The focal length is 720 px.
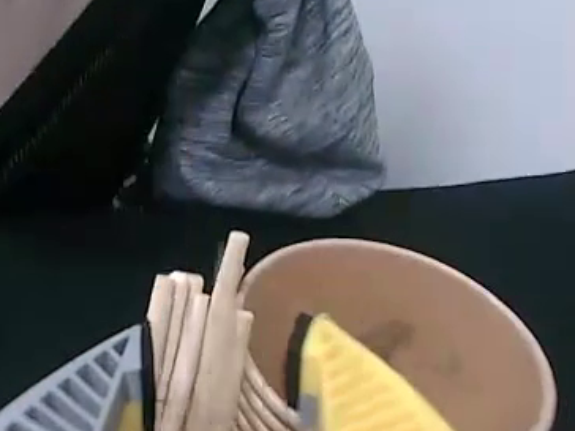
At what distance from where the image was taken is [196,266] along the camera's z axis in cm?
44.4

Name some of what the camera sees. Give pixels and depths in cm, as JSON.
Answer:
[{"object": "chopsticks", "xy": [188, 397], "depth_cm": 16.6}, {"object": "cups", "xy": [417, 349], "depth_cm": 21.9}]

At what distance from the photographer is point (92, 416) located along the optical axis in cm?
10.1

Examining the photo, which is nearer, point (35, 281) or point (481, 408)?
point (481, 408)

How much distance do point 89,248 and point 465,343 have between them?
280 mm

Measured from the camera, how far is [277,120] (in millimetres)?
521

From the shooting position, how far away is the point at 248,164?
0.532 metres

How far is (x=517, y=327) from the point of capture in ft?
0.637

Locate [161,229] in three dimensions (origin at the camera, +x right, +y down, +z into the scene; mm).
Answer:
(-82, 9, 464)

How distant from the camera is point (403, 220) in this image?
566mm

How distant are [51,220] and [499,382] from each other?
1.055 feet

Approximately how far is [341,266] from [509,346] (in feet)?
0.158

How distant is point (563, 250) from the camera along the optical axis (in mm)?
589

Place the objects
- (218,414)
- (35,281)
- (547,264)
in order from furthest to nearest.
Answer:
(547,264)
(35,281)
(218,414)

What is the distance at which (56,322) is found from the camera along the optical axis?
1.232ft

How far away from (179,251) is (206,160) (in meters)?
0.096

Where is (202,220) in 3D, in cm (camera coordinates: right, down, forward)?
(-5.7, 0.3, 48.4)

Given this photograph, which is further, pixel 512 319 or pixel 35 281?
pixel 35 281
